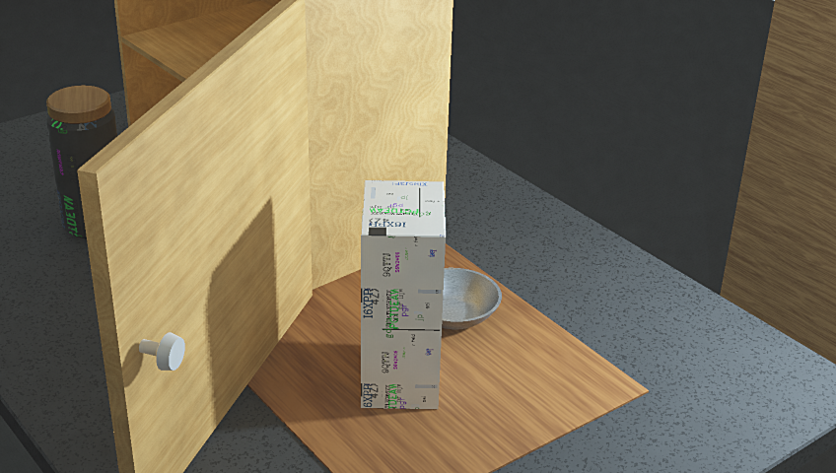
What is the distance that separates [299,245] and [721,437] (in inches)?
16.51

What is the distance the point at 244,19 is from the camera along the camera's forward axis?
55.69 inches

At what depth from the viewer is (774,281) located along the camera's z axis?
2467mm

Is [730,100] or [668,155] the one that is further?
[730,100]

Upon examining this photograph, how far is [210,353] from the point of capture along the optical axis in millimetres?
1014

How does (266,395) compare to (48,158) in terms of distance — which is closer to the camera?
(266,395)

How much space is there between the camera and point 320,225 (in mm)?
1205

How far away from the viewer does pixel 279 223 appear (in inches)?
43.50

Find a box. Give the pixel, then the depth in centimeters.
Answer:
(401,294), 101.7 centimeters

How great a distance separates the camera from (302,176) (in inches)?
44.76

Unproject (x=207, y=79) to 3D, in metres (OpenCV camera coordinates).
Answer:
(-0.156, -0.116, 0.913)

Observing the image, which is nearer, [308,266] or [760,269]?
[308,266]

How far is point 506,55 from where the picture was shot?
153.42 inches

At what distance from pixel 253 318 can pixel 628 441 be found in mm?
342

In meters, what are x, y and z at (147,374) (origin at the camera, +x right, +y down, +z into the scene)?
(-0.200, 0.102, 0.911)

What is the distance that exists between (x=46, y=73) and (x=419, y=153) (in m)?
2.721

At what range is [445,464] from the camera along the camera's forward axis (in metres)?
1.023

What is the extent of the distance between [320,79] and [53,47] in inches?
116.82
